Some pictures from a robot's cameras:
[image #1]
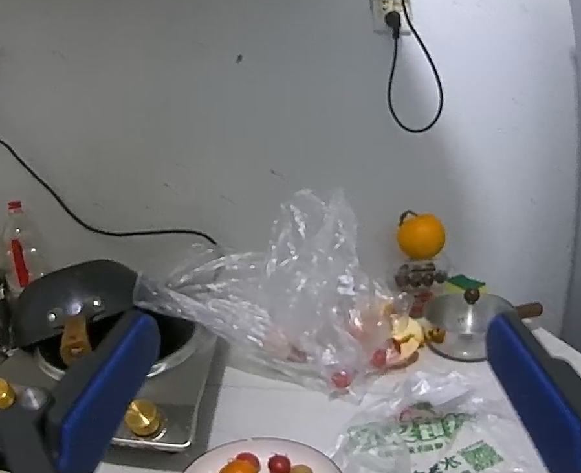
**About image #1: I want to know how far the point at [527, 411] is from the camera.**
8.0 cm

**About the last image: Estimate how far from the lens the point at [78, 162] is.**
75.7 cm

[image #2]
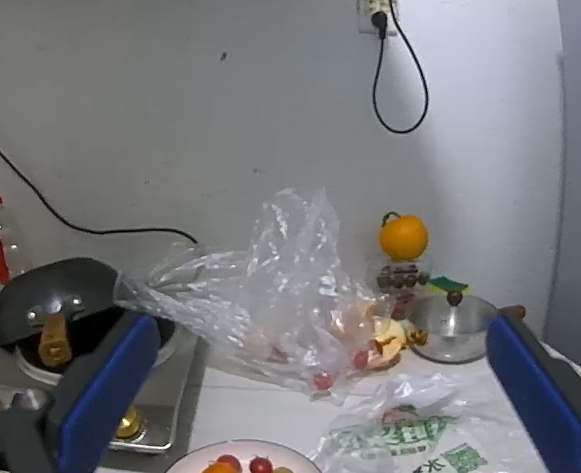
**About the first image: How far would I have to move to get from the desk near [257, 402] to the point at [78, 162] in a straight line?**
60.4 cm

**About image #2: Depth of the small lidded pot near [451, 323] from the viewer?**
59.7 cm

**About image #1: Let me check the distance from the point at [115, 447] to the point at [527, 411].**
51.6 cm

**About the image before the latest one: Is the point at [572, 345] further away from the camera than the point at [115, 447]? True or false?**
True

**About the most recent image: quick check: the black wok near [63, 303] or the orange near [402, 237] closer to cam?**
The black wok

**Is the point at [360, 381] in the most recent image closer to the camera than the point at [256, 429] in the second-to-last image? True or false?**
False

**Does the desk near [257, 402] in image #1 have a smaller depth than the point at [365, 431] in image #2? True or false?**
False

